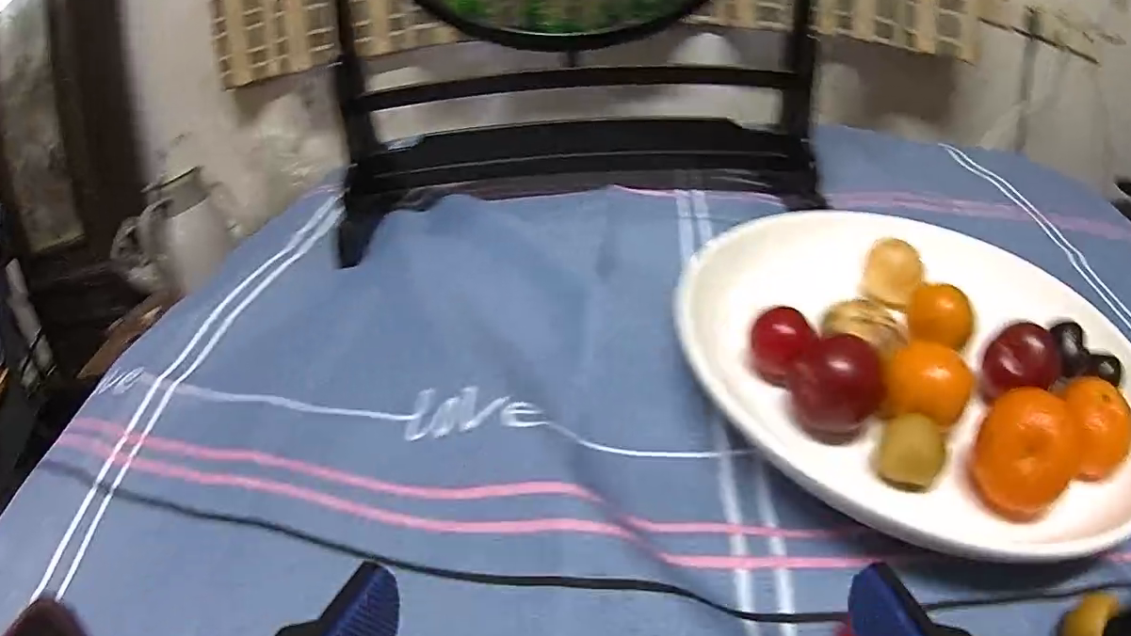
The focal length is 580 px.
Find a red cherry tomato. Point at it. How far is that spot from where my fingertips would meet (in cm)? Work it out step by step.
Where the fingertips would meet: at (620, 554), depth ≈ 13.1 cm
Red cherry tomato: at (781, 334), depth ≈ 23.1 cm
Forward = object depth - fingertip depth = 23.1 - 13.1 = 10.0 cm
Right of the fingertips ≈ 6.6 cm
Down from the fingertips ≈ -6.3 cm
Straight-line distance = √(forward² + right² + down²) = √(10.0² + 6.6² + (-6.3)²) = 13.5 cm
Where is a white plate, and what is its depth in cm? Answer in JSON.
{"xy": [801, 262], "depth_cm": 30.7}
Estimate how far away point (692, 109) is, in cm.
97.8
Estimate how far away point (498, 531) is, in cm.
19.4
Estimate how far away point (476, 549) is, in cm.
19.0
